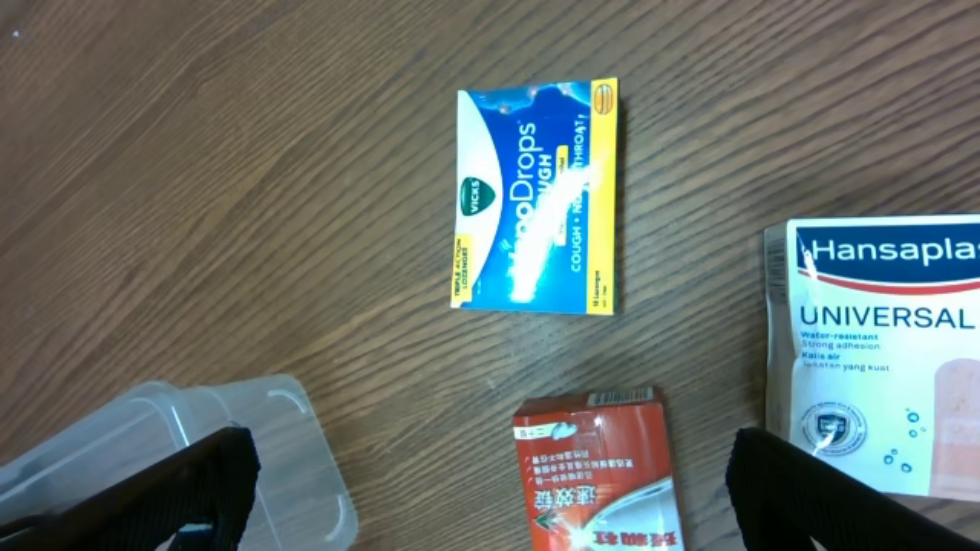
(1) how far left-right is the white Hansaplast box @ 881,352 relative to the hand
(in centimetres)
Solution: To line the gripper up with the white Hansaplast box @ 881,352, it needs to move 14.9 cm right.
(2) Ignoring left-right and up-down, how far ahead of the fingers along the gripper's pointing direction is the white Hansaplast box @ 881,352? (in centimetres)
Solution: Along the tool axis, the white Hansaplast box @ 881,352 sits beyond the tool tip by 8.6 cm.
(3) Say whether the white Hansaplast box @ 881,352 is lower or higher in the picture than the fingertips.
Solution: The white Hansaplast box @ 881,352 is higher in the picture.
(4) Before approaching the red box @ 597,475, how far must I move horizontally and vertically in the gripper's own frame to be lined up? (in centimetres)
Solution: In gripper coordinates, pointing the fingers straight at the red box @ 597,475 calls for a shift of 5.1 cm right and 10.7 cm down.
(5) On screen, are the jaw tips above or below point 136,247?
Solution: The jaw tips appear below point 136,247 in the frame.
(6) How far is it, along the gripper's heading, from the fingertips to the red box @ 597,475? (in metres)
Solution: For the fingertips to be even with the red box @ 597,475, the arm must advance 0.096 m.
